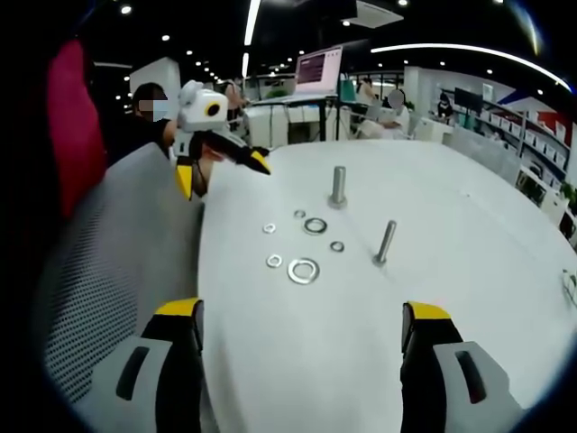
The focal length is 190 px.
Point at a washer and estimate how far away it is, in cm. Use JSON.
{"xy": [301, 280], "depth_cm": 20.1}
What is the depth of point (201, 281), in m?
0.200
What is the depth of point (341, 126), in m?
2.076
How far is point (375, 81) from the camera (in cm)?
368.0
